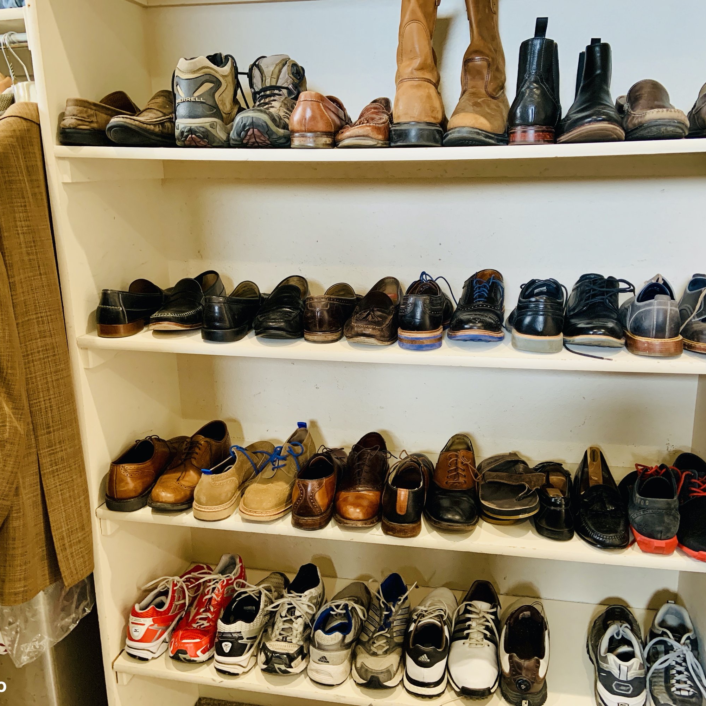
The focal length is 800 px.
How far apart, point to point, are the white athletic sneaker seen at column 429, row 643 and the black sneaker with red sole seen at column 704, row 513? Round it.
53cm
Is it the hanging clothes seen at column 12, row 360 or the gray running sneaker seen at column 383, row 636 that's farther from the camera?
the gray running sneaker
